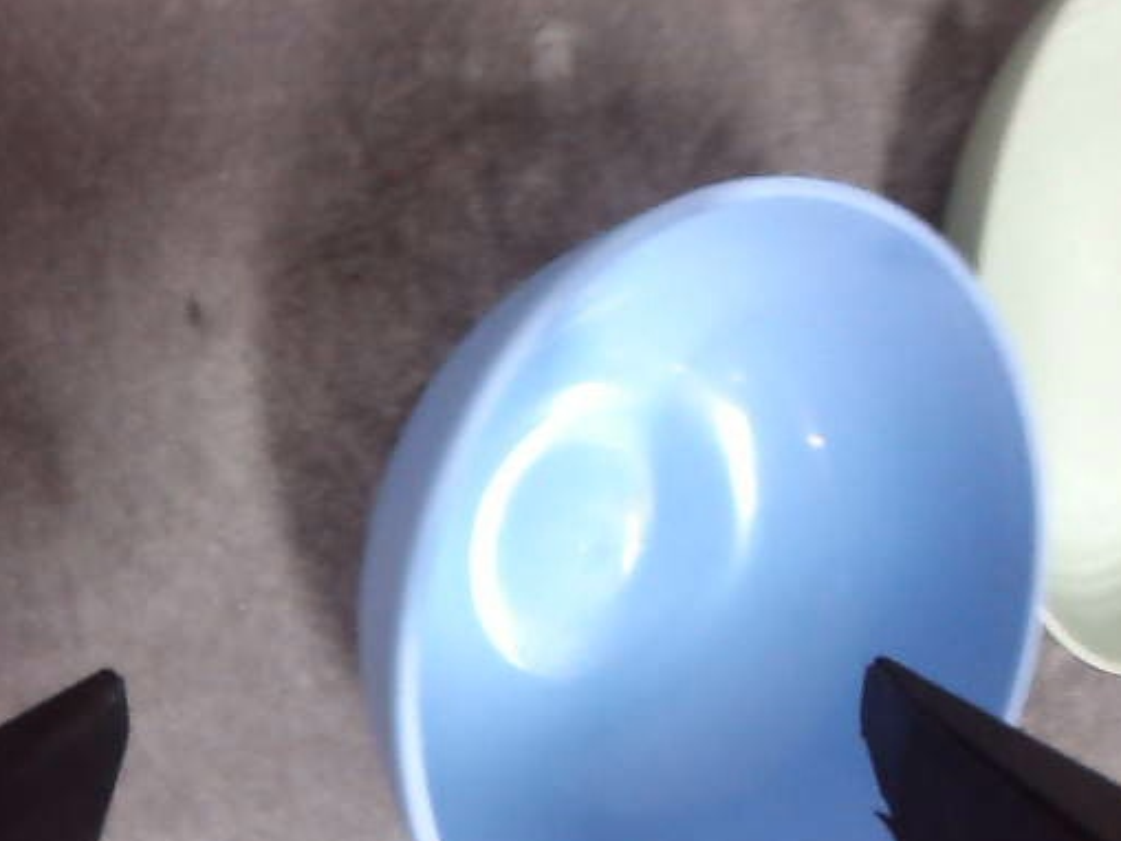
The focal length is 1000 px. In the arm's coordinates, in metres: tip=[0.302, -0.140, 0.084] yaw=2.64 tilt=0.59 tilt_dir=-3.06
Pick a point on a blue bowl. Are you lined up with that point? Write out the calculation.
Blue bowl: at (719, 467)
Where the gripper would land: (329, 604)
Error right in the image ~ 0.082 m
Error up in the image ~ 0.022 m
Image right, in the arm's axes = (cos(yaw), sin(yaw)) = (cos(2.64), sin(2.64)) = (-0.877, 0.481)
Image up, in the arm's axes = (-sin(yaw), cos(yaw)) = (-0.481, -0.877)
Move = error right * image right + error up * image up = 0.082 * (-0.877, 0.481) + 0.022 * (-0.481, -0.877) = (-0.082, 0.020) m
New position = tip + move = (0.302, -0.140) + (-0.082, 0.020) = (0.220, -0.120) m
Distance to move = sqrt((-0.082)**2 + 0.020**2) = 0.084 m
Lined up (within 0.02 m)? 0.084 >= 0.02, so no
